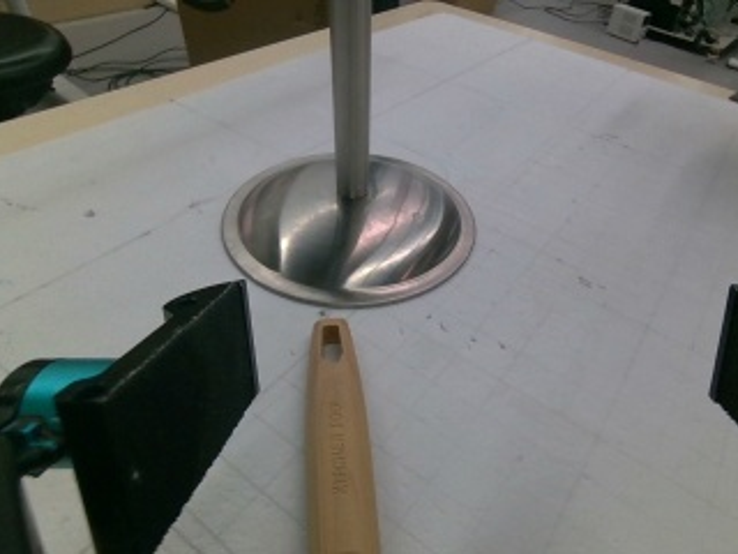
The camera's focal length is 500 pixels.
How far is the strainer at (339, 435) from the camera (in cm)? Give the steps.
True span ≈ 2.2 cm
Edge pixels: (307, 437), (367, 435)
Apparent span = √((367 − 307)² + (437 − 435)²) = 60 px
Depth = focal length × true span ÷ apparent span = 500 × 2.2 ÷ 60 = 18.3 cm
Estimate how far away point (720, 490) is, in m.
0.201
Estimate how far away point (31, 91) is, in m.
0.906
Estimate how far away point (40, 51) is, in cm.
90.1
